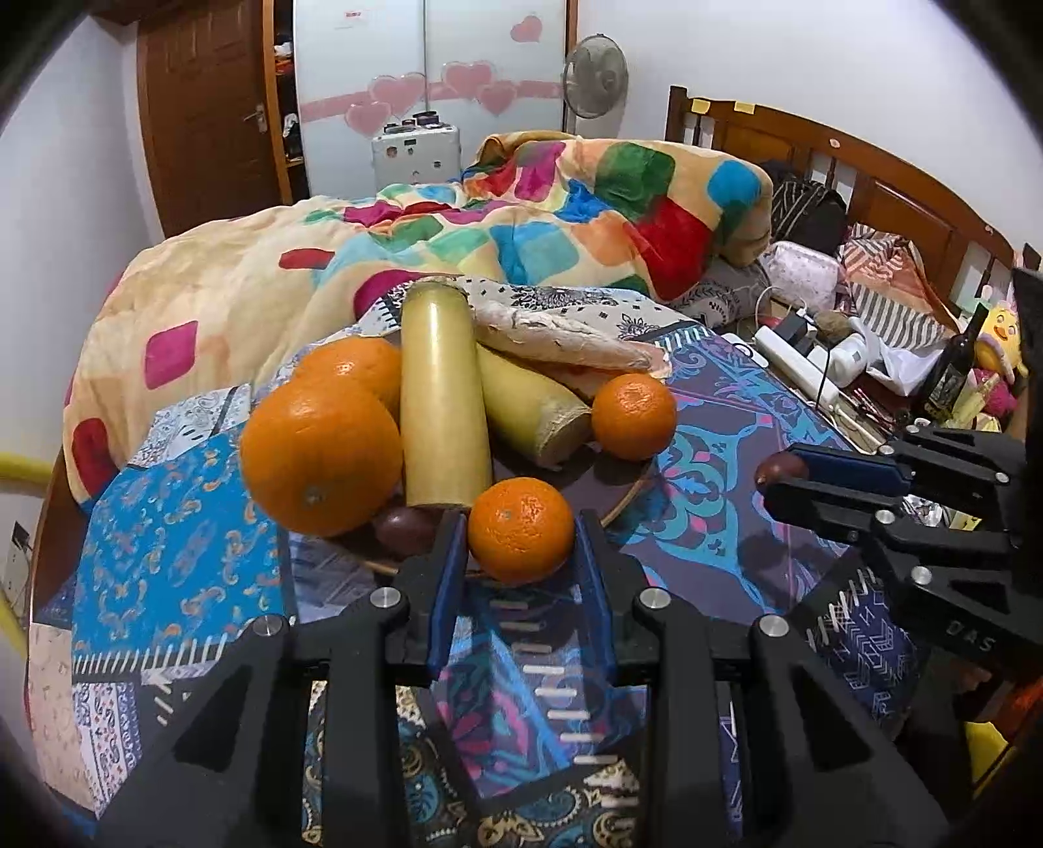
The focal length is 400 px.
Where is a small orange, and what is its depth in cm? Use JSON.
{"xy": [519, 525], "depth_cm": 11.0}
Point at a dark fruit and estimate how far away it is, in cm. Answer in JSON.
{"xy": [783, 463], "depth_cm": 12.7}
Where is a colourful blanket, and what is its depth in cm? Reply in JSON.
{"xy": [212, 307], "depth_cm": 38.1}
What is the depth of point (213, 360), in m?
0.347
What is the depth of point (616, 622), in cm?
7.2
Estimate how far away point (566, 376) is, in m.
0.184
